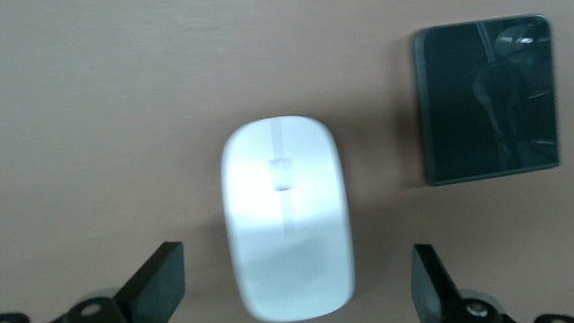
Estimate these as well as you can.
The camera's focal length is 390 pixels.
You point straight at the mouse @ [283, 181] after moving 1.0 centimeters to the left and 2.0 centimeters up.
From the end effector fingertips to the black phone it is 13.5 centimeters.
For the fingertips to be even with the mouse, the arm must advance 3.8 centimeters.
